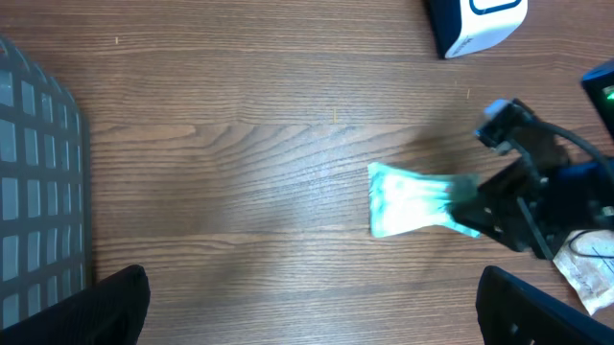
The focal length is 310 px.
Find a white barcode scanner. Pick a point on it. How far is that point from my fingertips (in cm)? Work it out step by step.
Where the fingertips would meet: at (305, 283), depth ≈ 9.5 cm
White barcode scanner: at (474, 23), depth ≈ 34.7 cm
Ahead = object depth - fingertip depth = 34.7 - 9.5 = 25.2 cm
Right of the fingertips ≈ 18.7 cm
Down from the fingertips ≈ -20.3 cm
Straight-line distance = √(ahead² + right² + down²) = √(25.2² + 18.7² + (-20.3)²) = 37.4 cm
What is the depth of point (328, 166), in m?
0.371
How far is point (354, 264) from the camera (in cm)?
36.7
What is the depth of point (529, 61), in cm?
42.7
